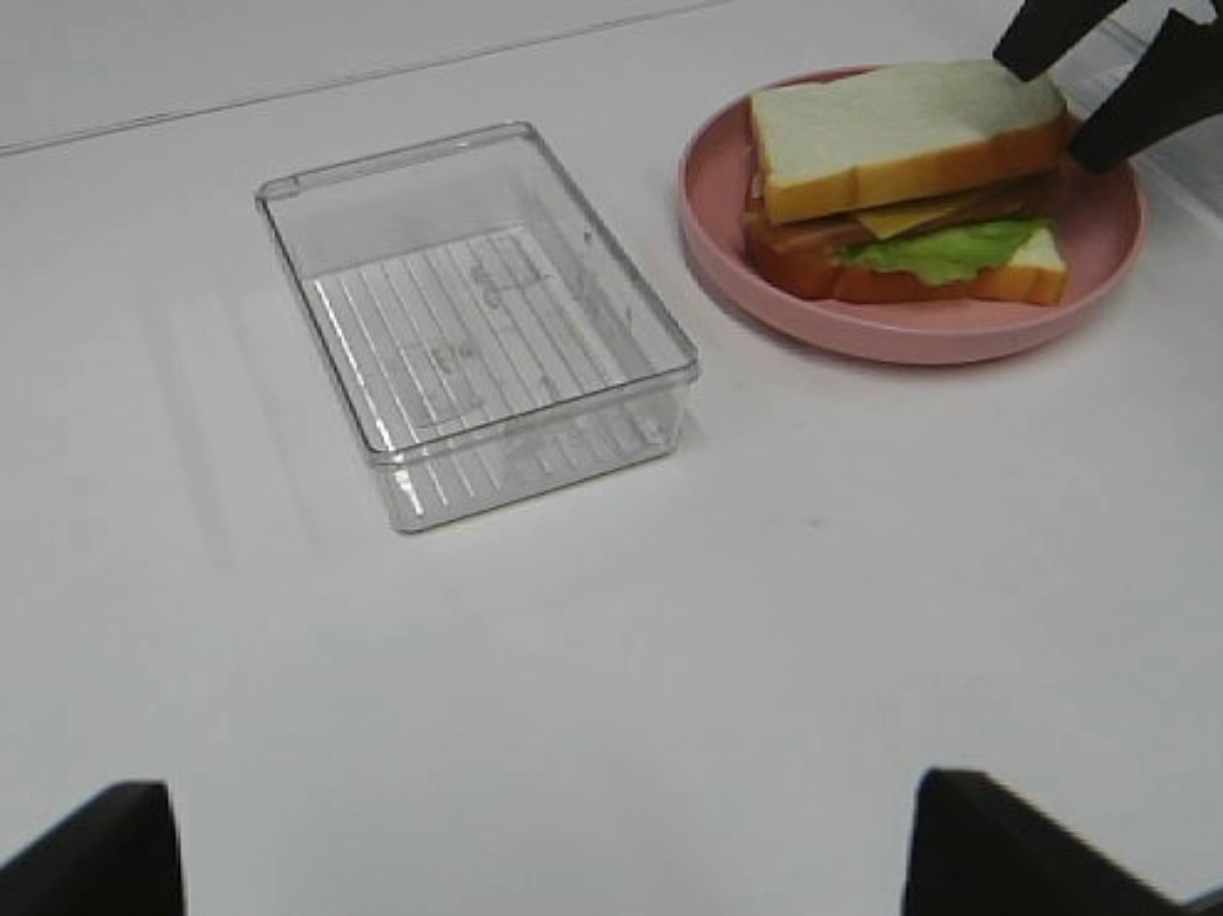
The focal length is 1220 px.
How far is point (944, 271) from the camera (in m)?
0.53
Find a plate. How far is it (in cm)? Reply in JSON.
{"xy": [1102, 216], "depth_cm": 56.1}
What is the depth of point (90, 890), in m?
0.10
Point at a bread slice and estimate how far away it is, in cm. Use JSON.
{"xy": [894, 134], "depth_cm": 53.8}
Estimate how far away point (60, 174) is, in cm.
64.2
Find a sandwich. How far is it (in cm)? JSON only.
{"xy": [909, 184], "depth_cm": 52.7}
